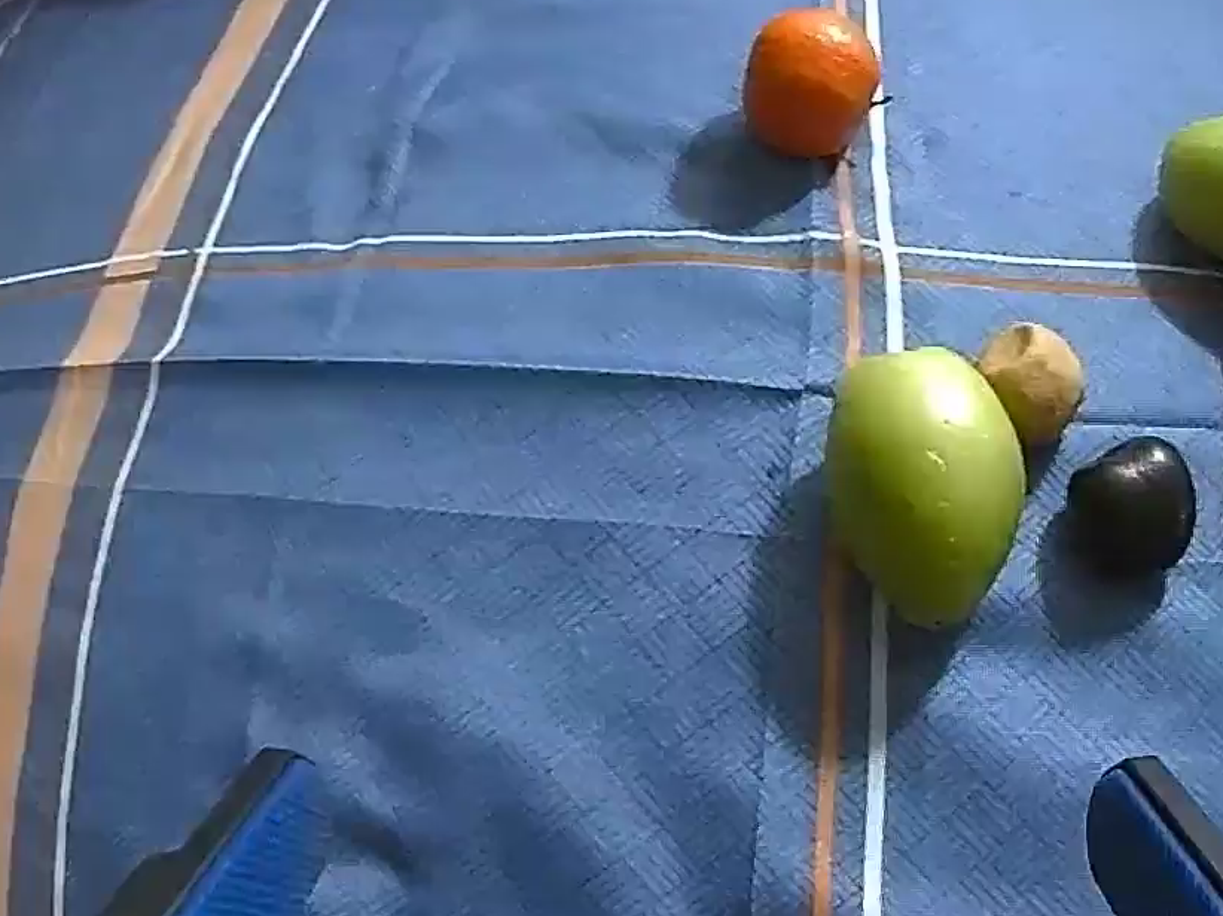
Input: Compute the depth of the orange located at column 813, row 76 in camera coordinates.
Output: 20.2 centimetres.
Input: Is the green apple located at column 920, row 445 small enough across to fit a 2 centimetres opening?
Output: No.
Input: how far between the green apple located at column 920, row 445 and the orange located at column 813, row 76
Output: 10.1 centimetres.
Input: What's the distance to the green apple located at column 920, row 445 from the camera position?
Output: 15.9 centimetres.
